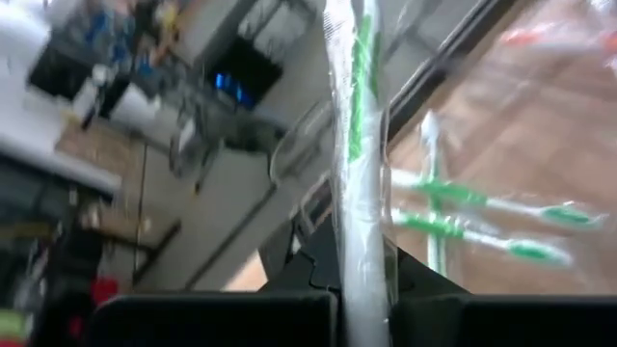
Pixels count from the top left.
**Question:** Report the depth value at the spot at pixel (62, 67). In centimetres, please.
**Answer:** 266.4

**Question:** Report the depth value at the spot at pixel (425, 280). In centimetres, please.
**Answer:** 6.2

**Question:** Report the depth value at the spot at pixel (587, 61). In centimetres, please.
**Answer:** 24.1

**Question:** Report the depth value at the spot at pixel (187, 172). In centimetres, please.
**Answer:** 317.9

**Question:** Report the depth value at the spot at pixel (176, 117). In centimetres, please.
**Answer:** 339.4

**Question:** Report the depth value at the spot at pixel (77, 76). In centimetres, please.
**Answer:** 273.6

